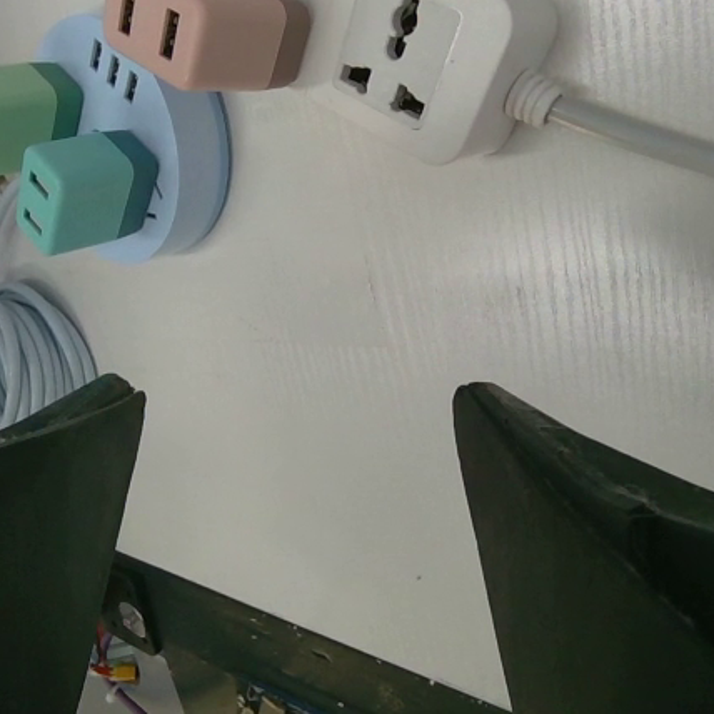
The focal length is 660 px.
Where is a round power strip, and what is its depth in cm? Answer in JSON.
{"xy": [182, 125], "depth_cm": 25.2}
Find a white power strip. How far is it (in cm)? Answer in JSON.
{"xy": [422, 37], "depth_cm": 17.5}
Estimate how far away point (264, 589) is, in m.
0.368
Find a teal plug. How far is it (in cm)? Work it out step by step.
Location: (85, 192)
Opposite edges: (19, 205), (156, 175)
Span in pixels = √((156 − 19)² + (205 − 175)²) = 140 px
True span ≈ 5.3 cm
Distance = focal length × true span / span in pixels = 660 × 5.3 / 140 = 25.0 cm
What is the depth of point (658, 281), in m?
0.186
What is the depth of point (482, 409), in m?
0.125
